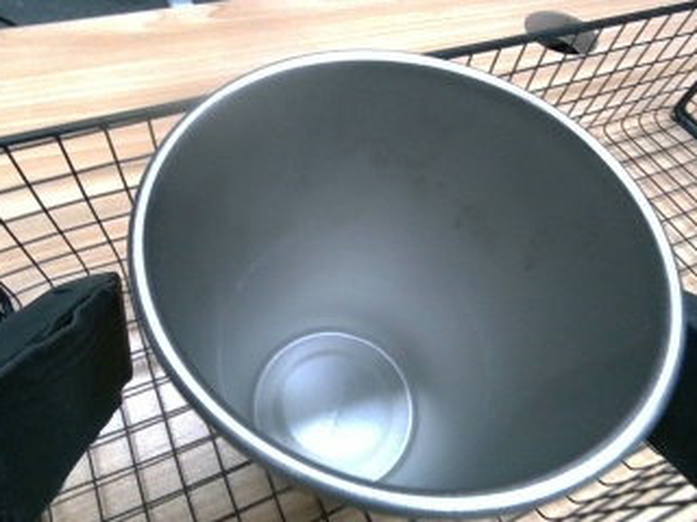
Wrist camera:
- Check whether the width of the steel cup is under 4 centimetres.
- No
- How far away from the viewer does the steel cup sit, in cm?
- ~13.6 centimetres
